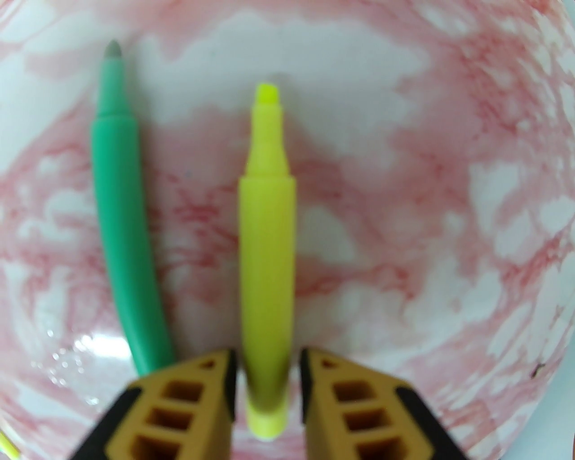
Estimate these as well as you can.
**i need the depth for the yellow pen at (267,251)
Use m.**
0.076 m

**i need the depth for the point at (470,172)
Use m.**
0.092 m

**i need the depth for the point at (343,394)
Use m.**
0.067 m

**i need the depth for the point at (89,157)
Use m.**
0.082 m

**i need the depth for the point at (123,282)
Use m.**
0.076 m

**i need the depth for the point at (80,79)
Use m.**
0.077 m

